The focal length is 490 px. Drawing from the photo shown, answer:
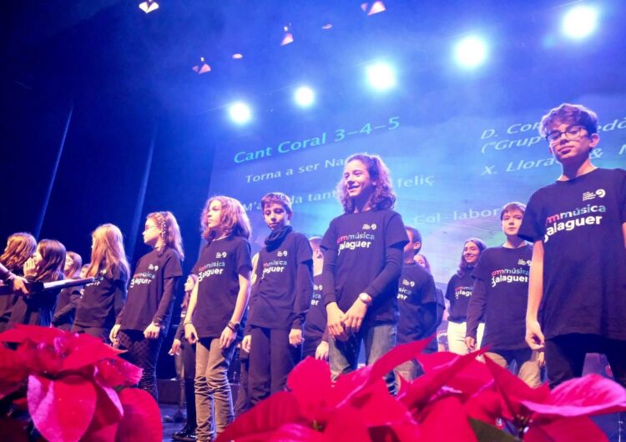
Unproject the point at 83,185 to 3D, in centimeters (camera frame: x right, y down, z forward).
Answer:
(-304, -47, 652)

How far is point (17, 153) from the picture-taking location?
586cm

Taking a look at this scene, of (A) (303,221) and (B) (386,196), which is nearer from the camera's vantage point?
(B) (386,196)

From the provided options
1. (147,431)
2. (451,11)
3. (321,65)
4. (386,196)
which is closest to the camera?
(147,431)

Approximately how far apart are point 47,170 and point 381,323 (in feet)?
17.8

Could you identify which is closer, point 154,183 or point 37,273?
point 37,273

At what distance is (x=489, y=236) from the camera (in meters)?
4.45

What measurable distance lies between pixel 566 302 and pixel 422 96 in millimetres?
4184

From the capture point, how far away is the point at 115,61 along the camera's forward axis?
20.4 ft

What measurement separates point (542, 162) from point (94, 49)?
17.1 ft

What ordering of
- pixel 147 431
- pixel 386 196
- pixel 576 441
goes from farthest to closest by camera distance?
pixel 386 196, pixel 147 431, pixel 576 441

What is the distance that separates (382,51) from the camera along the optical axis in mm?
5941

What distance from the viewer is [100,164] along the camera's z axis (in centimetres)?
672

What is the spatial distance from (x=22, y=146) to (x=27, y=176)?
0.37m

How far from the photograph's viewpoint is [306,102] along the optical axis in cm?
655

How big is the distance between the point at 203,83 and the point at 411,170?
3326 millimetres

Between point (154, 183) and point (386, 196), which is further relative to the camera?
point (154, 183)

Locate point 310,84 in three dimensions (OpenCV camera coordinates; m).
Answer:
(-0.03, -1.81, 6.54)

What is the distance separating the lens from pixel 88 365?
36 cm

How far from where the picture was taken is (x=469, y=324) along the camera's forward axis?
123 inches

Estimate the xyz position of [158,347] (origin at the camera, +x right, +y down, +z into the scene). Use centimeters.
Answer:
(-101, 82, 320)

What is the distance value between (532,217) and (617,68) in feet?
10.8

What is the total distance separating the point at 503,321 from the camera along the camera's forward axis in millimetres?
2840
